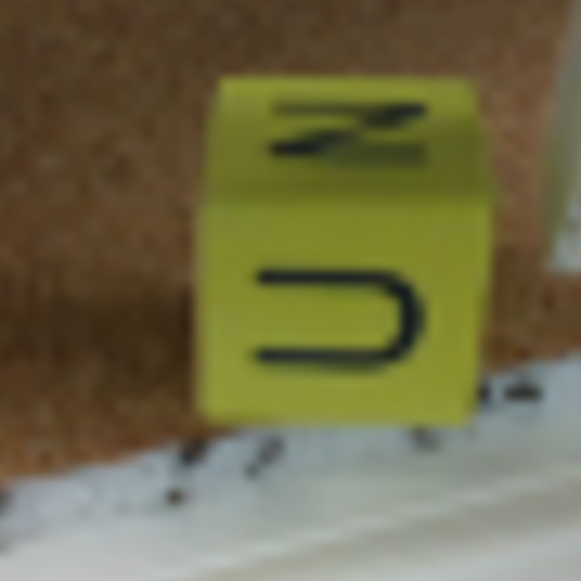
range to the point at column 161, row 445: 7.2 inches
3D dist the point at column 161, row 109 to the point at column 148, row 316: 2.8 inches
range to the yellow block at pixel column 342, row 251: 6.0 inches
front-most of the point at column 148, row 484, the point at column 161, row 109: the point at column 148, row 484
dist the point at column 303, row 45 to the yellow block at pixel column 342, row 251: 6.0 inches
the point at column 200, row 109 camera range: 10.5 inches
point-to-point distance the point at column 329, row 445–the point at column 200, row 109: 3.6 inches
